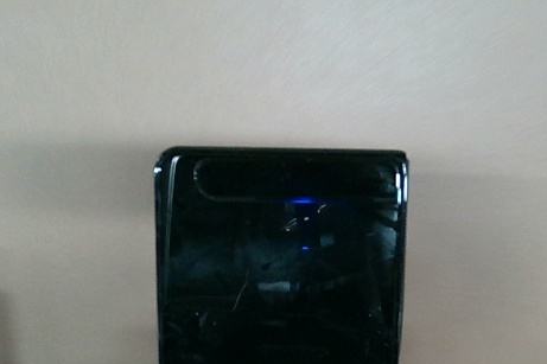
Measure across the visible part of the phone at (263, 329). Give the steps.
Real size ≈ 7.2 cm
Edge pixels: (159, 329), (400, 329)
Size in pixels = 400 − 159 = 241 px
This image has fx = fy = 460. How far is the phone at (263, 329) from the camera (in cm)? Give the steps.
Distance = focal length × real size ÷ size in pixels = 460 × 7.2 ÷ 241 = 13.7 cm
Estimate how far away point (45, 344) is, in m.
0.214
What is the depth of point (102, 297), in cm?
20.8
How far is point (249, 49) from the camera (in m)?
0.181
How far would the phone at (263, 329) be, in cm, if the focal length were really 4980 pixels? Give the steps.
Distance = focal length × real size ÷ size in pixels = 4980 × 7.2 ÷ 241 = 148.8 cm
